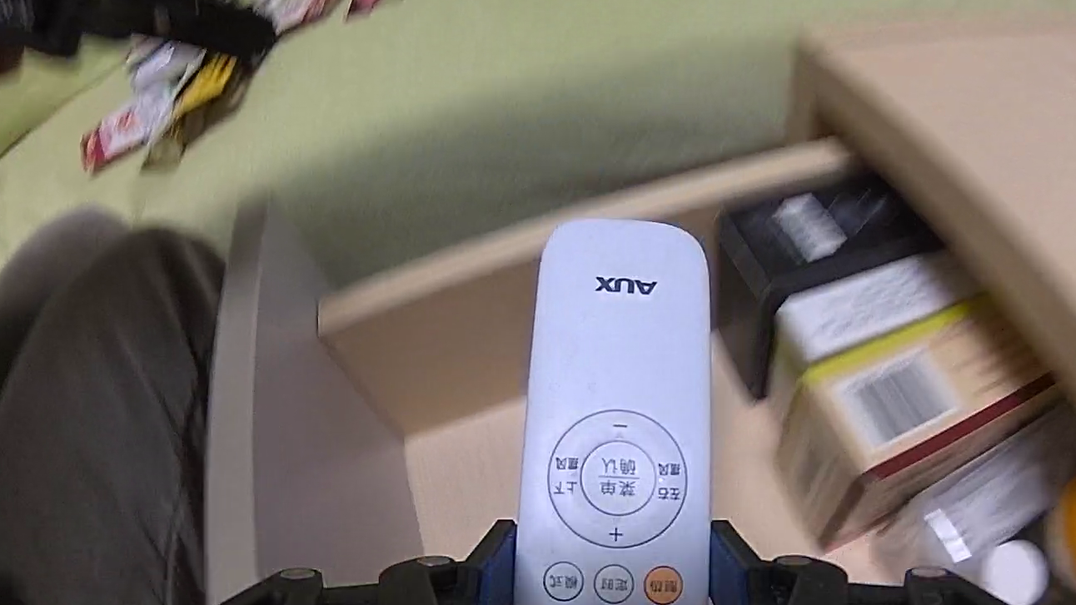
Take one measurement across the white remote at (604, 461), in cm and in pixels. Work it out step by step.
Actual size ≈ 3.7 cm
Endpoints: (523, 458), (709, 465)
Size in pixels = sqrt((709 - 523)^2 + (465 - 458)^2) = 186 px
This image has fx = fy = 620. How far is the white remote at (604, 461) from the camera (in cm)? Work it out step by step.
Depth = focal length * actual size / size in pixels = 620 * 3.7 / 186 = 12.3 cm
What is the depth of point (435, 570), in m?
0.09
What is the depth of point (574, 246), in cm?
13.9
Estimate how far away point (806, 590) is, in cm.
8.4
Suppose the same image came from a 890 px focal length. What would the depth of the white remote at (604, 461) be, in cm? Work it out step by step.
Depth = focal length * actual size / size in pixels = 890 * 3.7 / 186 = 17.7 cm
